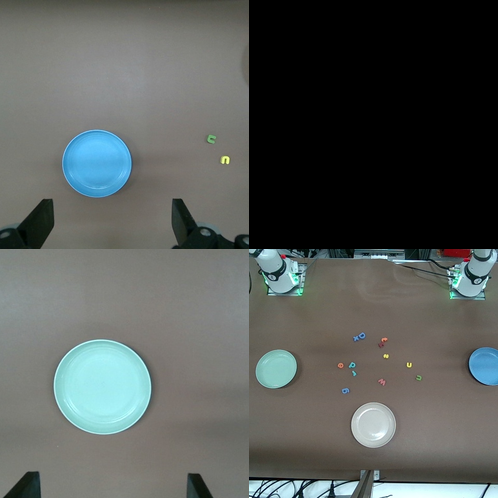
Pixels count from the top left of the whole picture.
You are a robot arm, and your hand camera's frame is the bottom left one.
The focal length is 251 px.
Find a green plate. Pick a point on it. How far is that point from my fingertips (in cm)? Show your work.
Where the fingertips would meet: at (116, 479), depth ≈ 16.4 cm
Green plate: at (102, 386), depth ≈ 52.6 cm
Forward = object depth − fingertip depth = 52.6 − 16.4 = 36.2 cm
Right of the fingertips ≈ -5.2 cm
Down from the fingertips ≈ -6.3 cm
Total distance = √(forward² + right² + down²) = √(36.2² + (-5.2)² + (-6.3)²) = 37.1 cm
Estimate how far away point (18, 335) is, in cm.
51.4
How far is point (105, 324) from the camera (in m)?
0.505
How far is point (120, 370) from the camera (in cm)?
51.7
